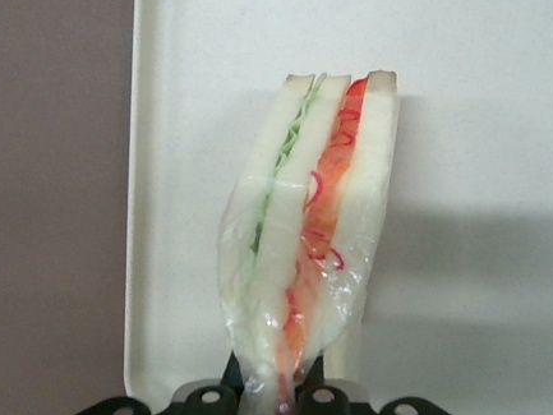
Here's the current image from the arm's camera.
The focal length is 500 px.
Q1. Tell me the distance between the camera and the spot at (x=531, y=56). Roughly is fine.
A1. Roughly 213 millimetres.

Q2. How far away from the viewer does the spot at (x=148, y=391) sit? Roughly is fine.
A2. Roughly 271 millimetres.

Q3. Guess how far the spot at (x=3, y=100) is from the lens. Roughly is fine.
A3. Roughly 265 millimetres.

Q4. What's the distance from my viewpoint to the spot at (x=207, y=372)? Roughly is fine.
A4. Roughly 267 millimetres.

Q5. How far is the spot at (x=498, y=181) from where the picture was taken? Roughly is fine.
A5. Roughly 224 millimetres.

Q6. What's the camera depth reading for the spot at (x=296, y=231)? Roughly is fine.
A6. Roughly 140 millimetres.

Q7. Find the depth of the spot at (x=226, y=28). Roughly is fine.
A7. Roughly 236 millimetres.

Q8. Tell me the distance between the spot at (x=531, y=56) and the spot at (x=498, y=181). Roughly is fine.
A8. Roughly 58 millimetres.

